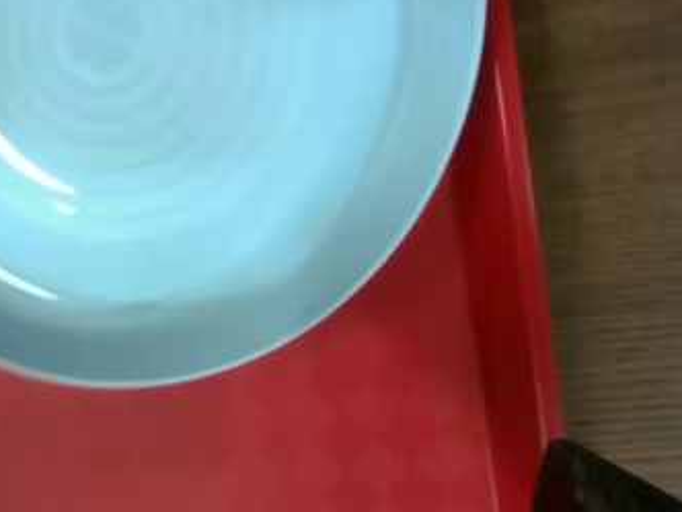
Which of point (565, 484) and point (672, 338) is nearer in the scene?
point (565, 484)

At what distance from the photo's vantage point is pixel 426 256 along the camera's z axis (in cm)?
17.9

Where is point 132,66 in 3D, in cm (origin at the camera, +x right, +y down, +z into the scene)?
(-5.4, -4.9, 16.6)

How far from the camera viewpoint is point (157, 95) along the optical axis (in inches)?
6.59

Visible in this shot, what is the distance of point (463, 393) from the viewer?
0.612 feet

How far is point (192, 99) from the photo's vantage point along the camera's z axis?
0.167 m

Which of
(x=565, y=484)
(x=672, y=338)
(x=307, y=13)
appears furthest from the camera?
(x=672, y=338)

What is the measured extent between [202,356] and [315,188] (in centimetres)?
5.2

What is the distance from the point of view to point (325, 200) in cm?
17.1

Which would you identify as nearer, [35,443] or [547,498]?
[547,498]

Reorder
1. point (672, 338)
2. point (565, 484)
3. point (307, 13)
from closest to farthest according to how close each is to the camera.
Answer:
point (565, 484) < point (307, 13) < point (672, 338)

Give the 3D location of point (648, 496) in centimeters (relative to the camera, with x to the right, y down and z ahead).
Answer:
(3.3, 2.6, 8.2)

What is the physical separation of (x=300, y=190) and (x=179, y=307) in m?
0.046

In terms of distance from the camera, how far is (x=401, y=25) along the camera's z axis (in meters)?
0.160

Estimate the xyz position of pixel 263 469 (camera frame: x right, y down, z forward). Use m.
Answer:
(-0.023, 0.062, 0.195)

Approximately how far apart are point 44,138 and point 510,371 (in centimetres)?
13.7

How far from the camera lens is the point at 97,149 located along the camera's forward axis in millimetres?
171

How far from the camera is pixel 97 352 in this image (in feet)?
0.575

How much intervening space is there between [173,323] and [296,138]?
60 mm

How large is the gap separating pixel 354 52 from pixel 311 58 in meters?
0.010

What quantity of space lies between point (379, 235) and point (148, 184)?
62 mm

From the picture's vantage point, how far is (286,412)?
0.625 ft

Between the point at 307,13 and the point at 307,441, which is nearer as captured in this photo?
the point at 307,13
